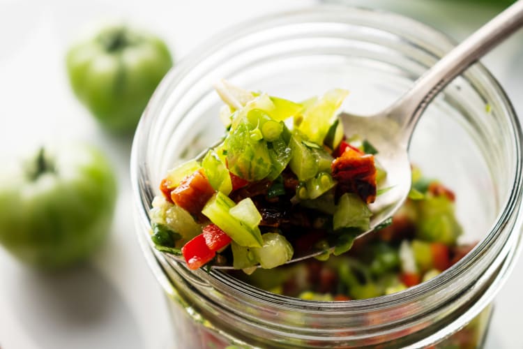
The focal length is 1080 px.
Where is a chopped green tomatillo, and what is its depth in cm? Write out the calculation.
Position in the image: (231, 222)
Edge pixels: (208, 200), (259, 246)
Span in the image = sqrt((259 - 208)^2 + (246 - 200)^2) = 69 px
True span: about 1.3 cm
Distance from the camera = focal length * true span / span in the image = 1080 * 1.3 / 69 = 20.3 cm
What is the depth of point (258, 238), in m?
0.21
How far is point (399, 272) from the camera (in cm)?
26.3
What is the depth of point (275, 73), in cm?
27.3
